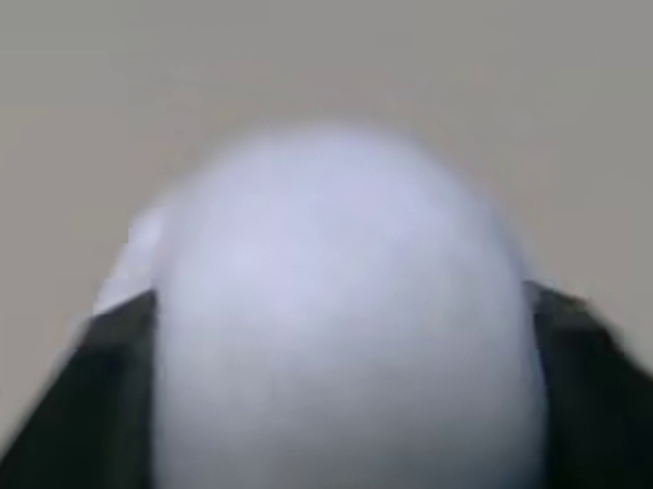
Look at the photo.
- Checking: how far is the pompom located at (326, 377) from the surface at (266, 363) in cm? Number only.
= 0.8
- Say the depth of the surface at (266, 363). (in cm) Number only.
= 11.0
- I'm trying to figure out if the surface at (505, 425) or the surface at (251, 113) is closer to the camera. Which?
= surface at (505, 425)
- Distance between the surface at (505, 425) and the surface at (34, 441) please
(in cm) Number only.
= 5.7
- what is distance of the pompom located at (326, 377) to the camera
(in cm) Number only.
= 10.9
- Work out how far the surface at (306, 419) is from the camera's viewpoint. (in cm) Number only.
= 10.8
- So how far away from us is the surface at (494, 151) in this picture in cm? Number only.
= 20.6
